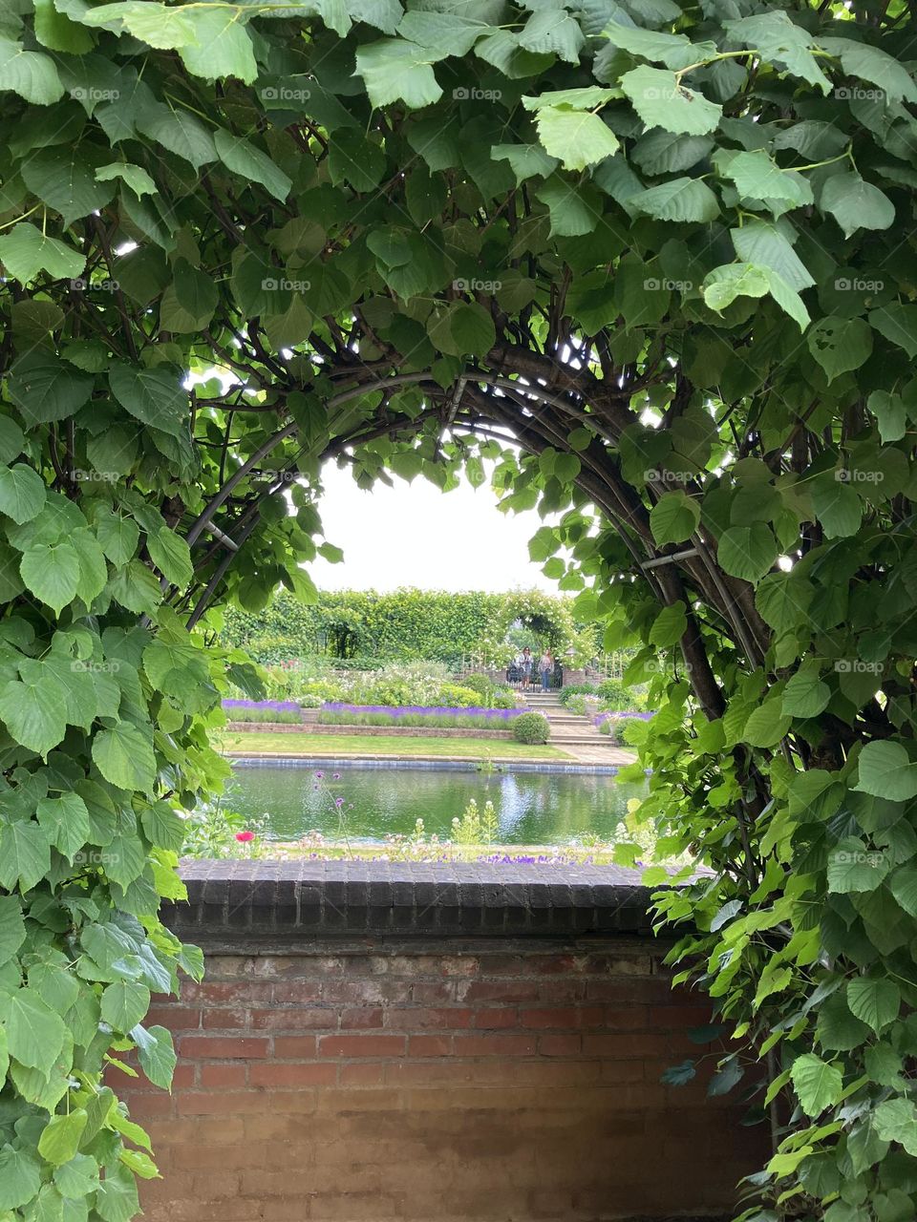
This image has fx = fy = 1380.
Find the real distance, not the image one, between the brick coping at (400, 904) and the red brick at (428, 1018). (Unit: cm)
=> 30.1 cm.
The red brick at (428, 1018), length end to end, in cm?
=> 21.5 cm.
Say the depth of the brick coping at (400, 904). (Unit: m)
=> 3.437 m.
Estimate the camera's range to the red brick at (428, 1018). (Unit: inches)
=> 136.4 in.
